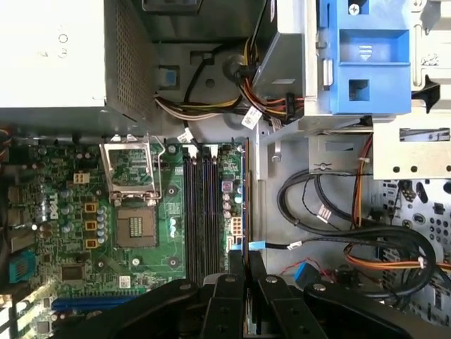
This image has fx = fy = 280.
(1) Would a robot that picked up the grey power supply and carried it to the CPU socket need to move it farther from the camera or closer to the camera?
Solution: Farther.
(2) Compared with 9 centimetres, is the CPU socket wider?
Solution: No.
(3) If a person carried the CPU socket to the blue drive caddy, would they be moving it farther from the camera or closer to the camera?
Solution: Closer.
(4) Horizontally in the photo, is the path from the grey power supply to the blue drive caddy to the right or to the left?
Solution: Right.
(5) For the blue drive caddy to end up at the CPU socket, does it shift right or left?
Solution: Left.
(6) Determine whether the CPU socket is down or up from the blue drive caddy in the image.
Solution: Down.
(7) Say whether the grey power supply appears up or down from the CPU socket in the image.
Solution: Up.
